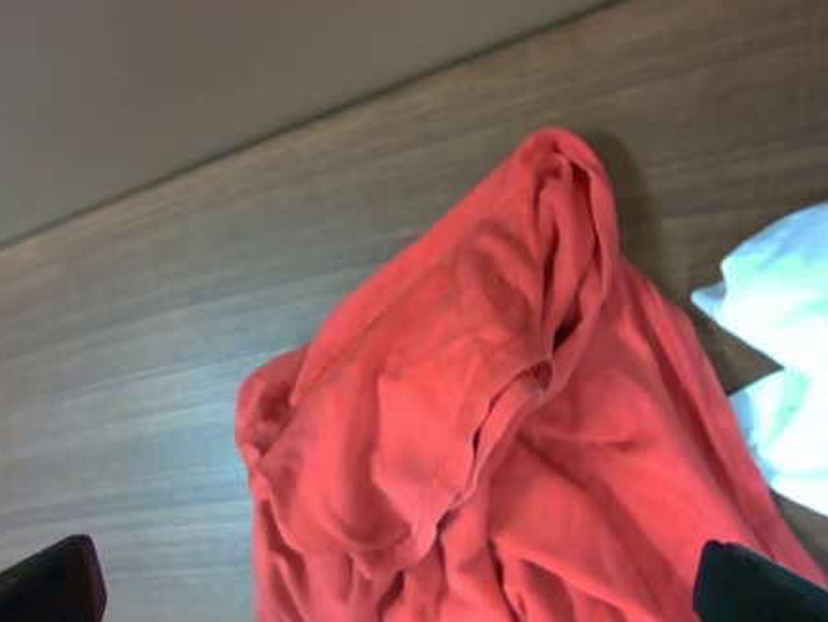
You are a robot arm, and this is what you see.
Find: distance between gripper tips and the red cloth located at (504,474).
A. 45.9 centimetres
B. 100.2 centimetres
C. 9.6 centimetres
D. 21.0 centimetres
D

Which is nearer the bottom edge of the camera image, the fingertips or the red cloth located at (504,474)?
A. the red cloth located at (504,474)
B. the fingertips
B

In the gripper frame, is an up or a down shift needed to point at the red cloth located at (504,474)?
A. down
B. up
A

